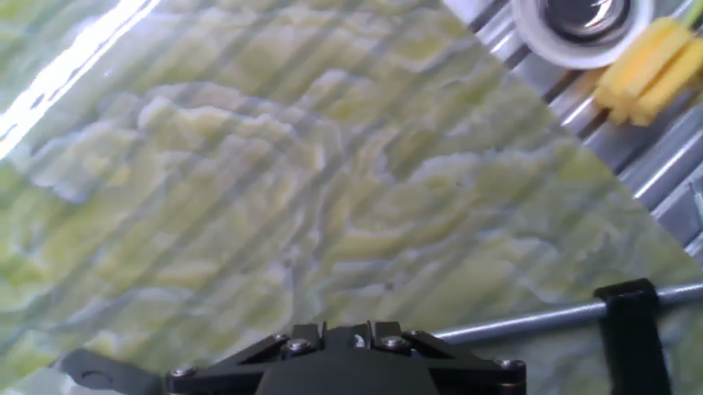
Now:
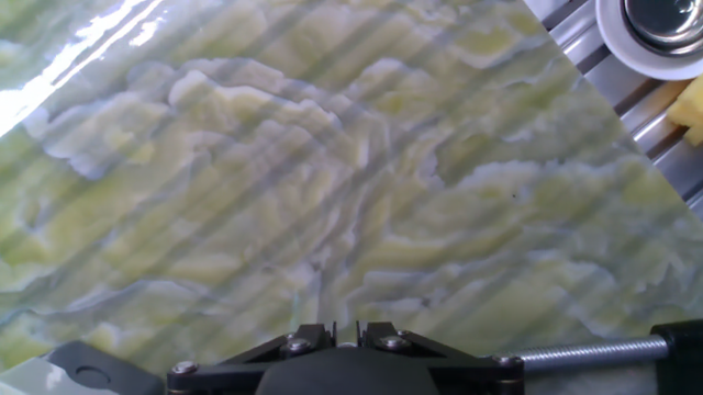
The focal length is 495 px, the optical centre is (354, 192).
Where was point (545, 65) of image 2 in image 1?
[475, 64]
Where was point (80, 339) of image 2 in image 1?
[83, 347]
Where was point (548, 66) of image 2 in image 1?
[478, 65]
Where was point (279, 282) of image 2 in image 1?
[256, 281]
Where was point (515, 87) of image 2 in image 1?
[452, 85]
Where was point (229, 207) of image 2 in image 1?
[203, 218]
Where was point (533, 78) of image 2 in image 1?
[468, 75]
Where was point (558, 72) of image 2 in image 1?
[487, 70]
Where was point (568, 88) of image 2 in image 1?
[498, 83]
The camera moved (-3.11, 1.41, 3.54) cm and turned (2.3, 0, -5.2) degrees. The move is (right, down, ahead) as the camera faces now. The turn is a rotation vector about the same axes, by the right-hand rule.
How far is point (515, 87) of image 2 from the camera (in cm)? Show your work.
Same point in image 1: (452, 85)
Lens distortion: small
With the camera's turn undone = (452, 85) rotated by (-2.3, 0, 5.2) degrees = (460, 115)
Shift in x = 460 - 515 = -55 px
Pixels from centre = 460 - 354 = 106 px
Depth = (focal length * move right - pixels from centre * move ahead) / shift = (495 * (-3.11) - 106 * 3.54) / (-55) = (-1539.45 - 375.24) / (-55) = -1914.69 / (-55) = 34.8 cm
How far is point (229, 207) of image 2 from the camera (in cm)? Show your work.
Same point in image 1: (203, 218)
Lens distortion: small
With the camera's turn undone = (203, 218) rotated by (-2.3, 0, 5.2) degrees = (200, 224)
Shift in x = 200 - 229 = -29 px
Pixels from centre = 200 - 354 = -154 px
Depth = (focal length * move right - pixels from centre * move ahead) / shift = (495 * (-3.11) - (-154) * 3.54) / (-29) = (-1539.45 - (-545.16)) / (-29) = -994.29 / (-29) = 34.3 cm
